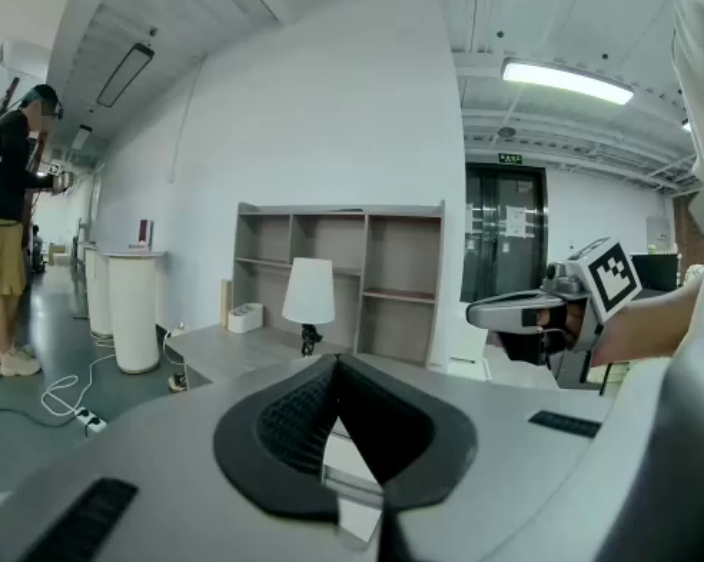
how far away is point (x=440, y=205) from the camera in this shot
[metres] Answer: Roughly 0.731 m from the viewpoint.
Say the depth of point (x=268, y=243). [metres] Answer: 1.008 m from the camera.
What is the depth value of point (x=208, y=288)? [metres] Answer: It's roughly 1.183 m from the lens.
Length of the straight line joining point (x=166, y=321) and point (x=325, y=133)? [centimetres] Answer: The distance is about 179.1 cm.
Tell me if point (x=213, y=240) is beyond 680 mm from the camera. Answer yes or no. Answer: yes
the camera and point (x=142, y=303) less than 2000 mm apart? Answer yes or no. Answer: yes
